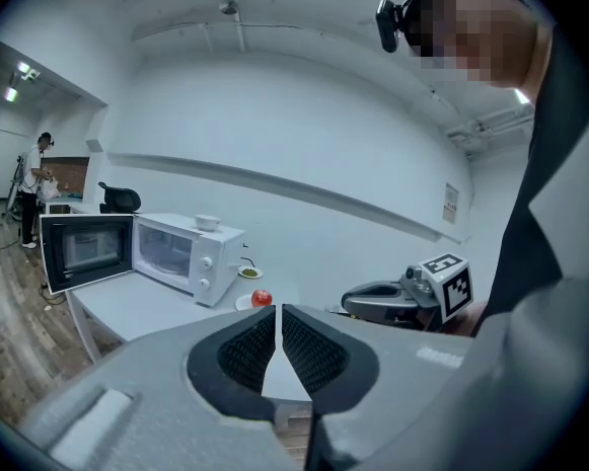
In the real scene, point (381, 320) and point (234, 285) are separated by 66 centimeters, point to point.
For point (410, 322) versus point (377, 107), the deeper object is point (377, 107).
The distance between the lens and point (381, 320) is 18 centimeters.
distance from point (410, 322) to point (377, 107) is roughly 228 centimeters
